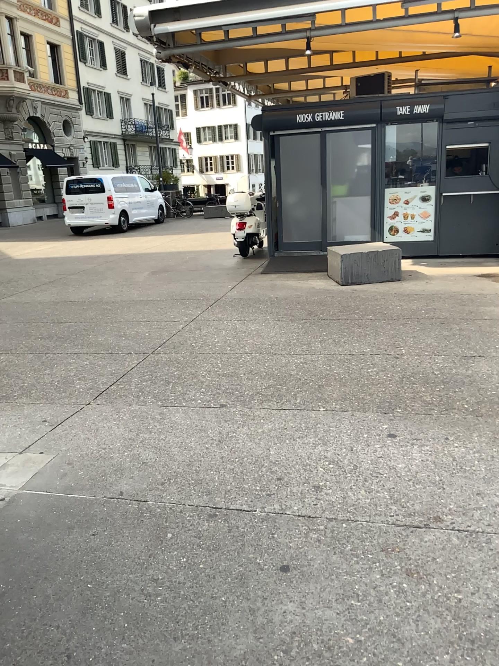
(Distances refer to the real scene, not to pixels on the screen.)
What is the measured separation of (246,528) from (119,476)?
2.62 feet

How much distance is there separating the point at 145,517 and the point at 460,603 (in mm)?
1299

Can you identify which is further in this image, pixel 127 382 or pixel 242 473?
pixel 127 382

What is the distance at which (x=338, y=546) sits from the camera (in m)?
2.18

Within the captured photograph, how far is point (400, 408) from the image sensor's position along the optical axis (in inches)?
132

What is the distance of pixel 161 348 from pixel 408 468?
2.71 metres

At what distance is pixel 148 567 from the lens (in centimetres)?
212

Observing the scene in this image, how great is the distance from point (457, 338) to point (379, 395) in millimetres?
1384

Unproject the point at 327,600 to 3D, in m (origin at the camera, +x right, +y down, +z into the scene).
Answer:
(0.27, 0.95, 1.91)

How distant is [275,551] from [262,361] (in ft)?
7.48

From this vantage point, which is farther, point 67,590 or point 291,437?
point 291,437

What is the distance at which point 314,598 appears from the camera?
6.29 ft

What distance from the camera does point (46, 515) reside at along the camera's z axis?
249 cm

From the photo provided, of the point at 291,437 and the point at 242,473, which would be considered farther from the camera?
the point at 291,437

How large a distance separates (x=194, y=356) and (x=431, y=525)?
2.68m

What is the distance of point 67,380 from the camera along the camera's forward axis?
4.28m

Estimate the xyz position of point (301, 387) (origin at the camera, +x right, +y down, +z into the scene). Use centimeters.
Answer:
(37, 43, 381)

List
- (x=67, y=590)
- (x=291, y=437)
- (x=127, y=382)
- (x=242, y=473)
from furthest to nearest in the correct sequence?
(x=127, y=382), (x=291, y=437), (x=242, y=473), (x=67, y=590)

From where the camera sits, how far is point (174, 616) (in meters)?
1.88

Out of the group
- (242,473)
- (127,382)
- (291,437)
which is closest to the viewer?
(242,473)

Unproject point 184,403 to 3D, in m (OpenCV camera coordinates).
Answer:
(-0.42, 0.52, 3.68)

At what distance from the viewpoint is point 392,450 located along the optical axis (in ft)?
9.43

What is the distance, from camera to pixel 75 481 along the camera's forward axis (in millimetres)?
2758
